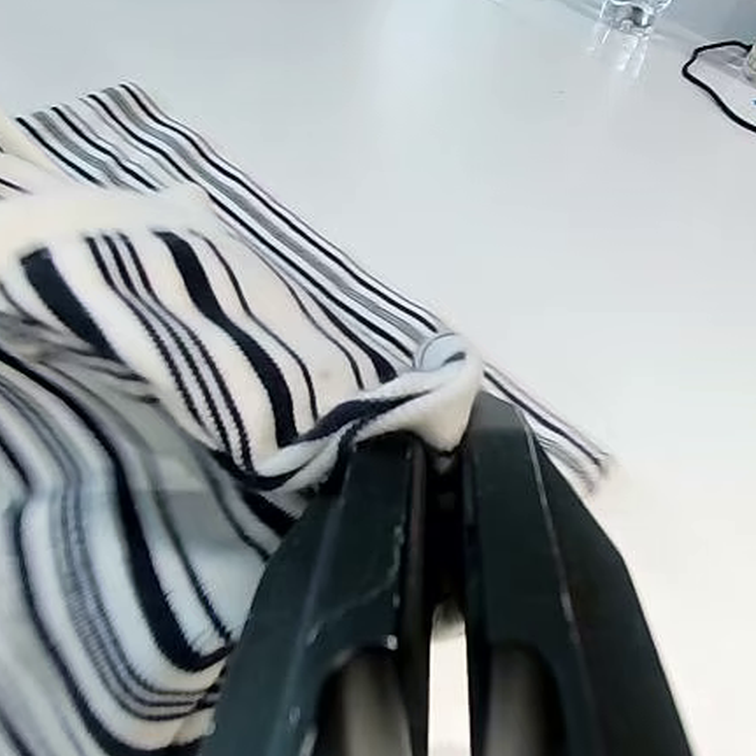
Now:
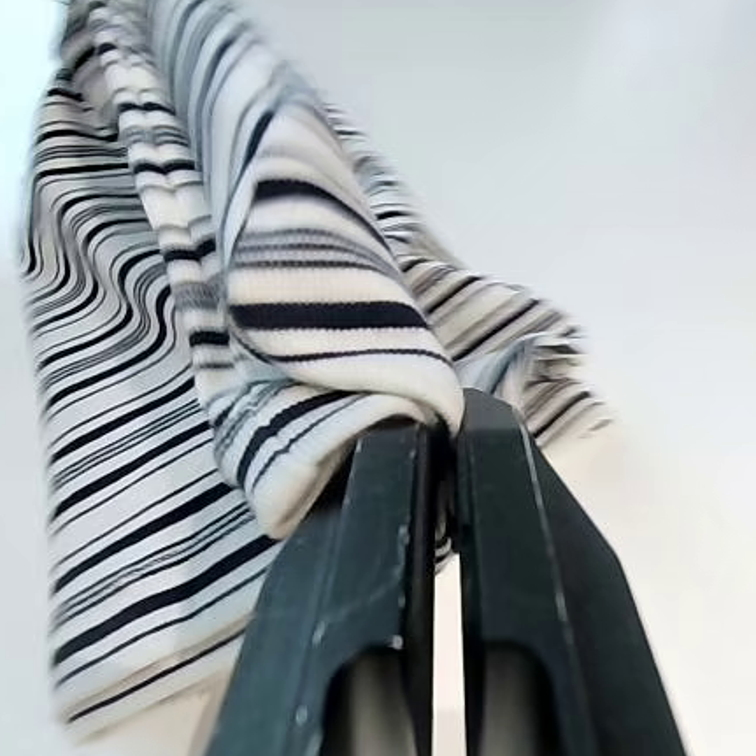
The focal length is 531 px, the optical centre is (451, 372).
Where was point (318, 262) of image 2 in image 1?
moved
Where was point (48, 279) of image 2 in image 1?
out of view
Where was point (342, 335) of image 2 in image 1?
moved
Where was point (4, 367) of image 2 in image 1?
out of view
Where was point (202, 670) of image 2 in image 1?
out of view
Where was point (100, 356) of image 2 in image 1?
out of view
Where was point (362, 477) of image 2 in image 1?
on the gripper
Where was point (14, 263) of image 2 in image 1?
out of view
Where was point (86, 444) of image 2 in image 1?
out of view
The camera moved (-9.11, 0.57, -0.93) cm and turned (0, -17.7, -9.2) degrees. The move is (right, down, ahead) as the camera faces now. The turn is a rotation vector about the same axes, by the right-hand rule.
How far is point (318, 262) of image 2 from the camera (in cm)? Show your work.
In image 1: it moved, so can't triangulate
Depth by eye ≈ 9.1 cm
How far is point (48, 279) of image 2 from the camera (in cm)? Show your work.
In image 1: out of view, so can't triangulate
Depth by eye ≈ 20.3 cm
